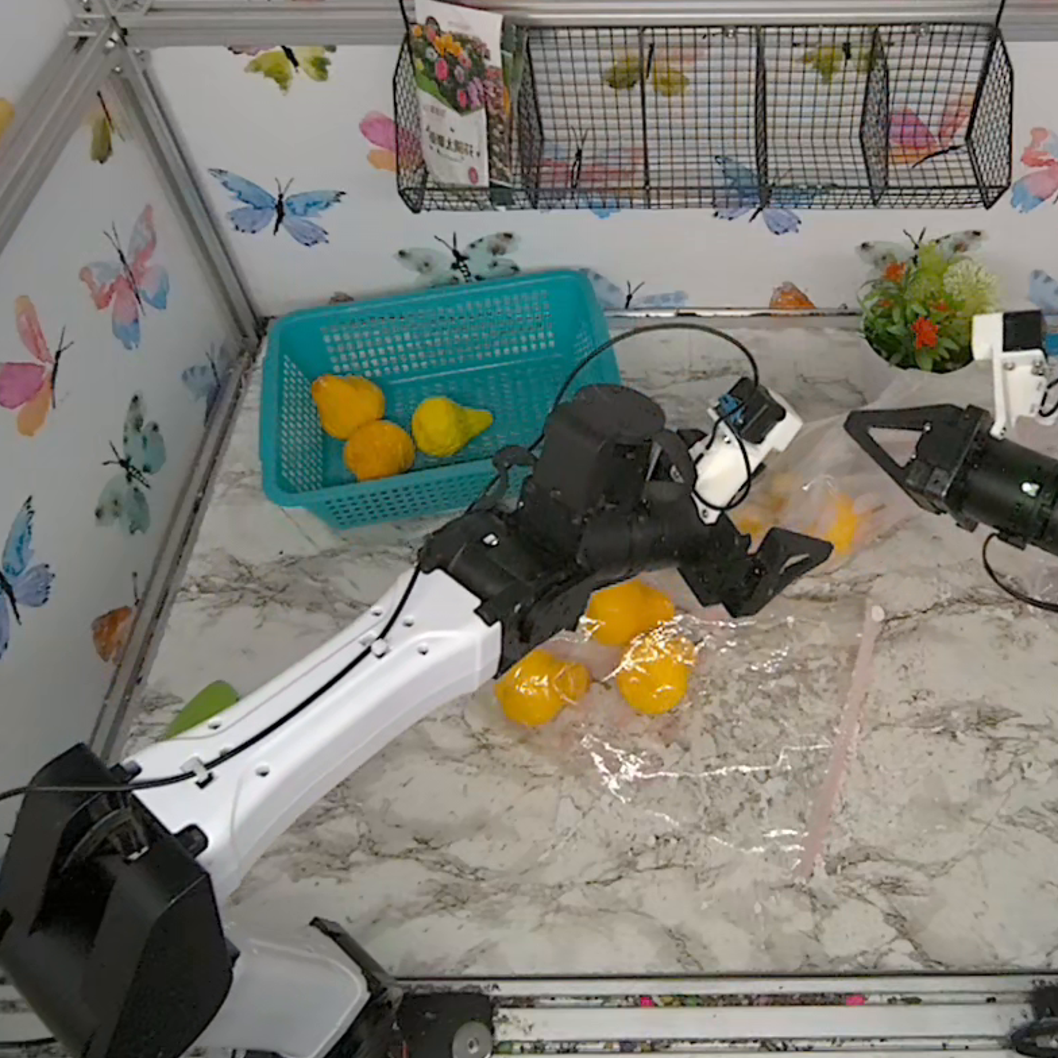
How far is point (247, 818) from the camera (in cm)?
43.6
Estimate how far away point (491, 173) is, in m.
0.930
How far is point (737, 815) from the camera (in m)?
0.866
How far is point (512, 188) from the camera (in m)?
0.924
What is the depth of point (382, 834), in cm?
85.6
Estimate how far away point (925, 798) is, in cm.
87.6
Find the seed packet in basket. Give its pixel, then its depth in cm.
(455, 74), 90.7 cm
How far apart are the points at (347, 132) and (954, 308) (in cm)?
65.9
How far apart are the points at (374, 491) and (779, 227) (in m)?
0.552
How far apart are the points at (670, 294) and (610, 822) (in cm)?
64.4
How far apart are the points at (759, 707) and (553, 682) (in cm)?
19.0
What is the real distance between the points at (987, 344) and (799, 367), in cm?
52.2
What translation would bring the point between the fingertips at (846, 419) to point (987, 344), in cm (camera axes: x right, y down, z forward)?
8.6, -4.9, -4.4
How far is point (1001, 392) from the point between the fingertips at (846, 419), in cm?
10.9
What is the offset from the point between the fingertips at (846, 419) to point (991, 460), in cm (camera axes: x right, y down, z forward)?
7.8, 2.6, -7.7
